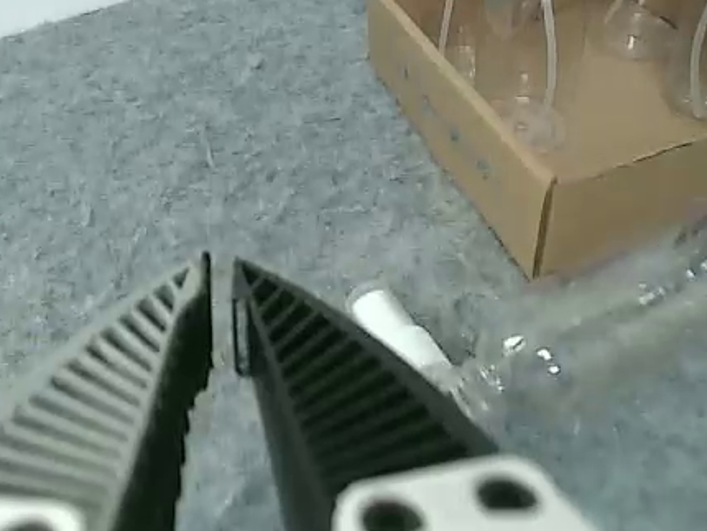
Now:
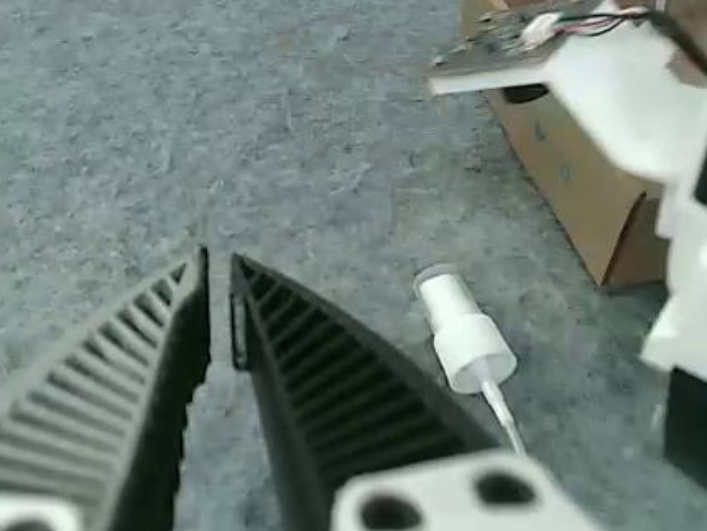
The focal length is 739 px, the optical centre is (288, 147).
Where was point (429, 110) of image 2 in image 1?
[348, 127]
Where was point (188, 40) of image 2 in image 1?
[101, 89]
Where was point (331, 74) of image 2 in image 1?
[247, 105]
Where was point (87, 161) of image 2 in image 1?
[6, 227]
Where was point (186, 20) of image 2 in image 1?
[98, 69]
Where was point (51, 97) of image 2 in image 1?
out of view
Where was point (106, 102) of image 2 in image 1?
[20, 164]
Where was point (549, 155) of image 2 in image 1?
[465, 155]
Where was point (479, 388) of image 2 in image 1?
hidden
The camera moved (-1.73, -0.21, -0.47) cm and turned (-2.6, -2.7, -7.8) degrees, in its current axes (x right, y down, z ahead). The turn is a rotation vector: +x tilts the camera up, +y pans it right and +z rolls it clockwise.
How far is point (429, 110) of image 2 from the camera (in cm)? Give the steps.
Same point in image 1: (348, 127)
Lens distortion: small
With the camera's turn undone = (348, 127) rotated by (2.6, 2.7, 7.8) degrees = (388, 104)
Parallax in x = 388 - 429 = -41 px
Pixels from centre = 388 - 288 = 100 px
Depth = (focal length · move right - pixels from centre · move ahead) / parallax = (739 · (-1.73) - 100 · (-0.47)) / (-41) = (-1278.47 - (-47)) / (-41) = -1231.47 / (-41) = 30.0 cm
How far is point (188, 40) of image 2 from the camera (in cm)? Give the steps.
Same point in image 1: (101, 89)
Lens distortion: small
With the camera's turn undone = (101, 89) rotated by (2.6, 2.7, 7.8) degrees = (148, 34)
Parallax in x = 148 - 188 = -40 px
Pixels from centre = 148 - 288 = -140 px
Depth = (focal length · move right - pixels from centre · move ahead) / parallax = (739 · (-1.73) - (-140) · (-0.47)) / (-40) = (-1278.47 - 65.8) / (-40) = -1344.27 / (-40) = 33.6 cm
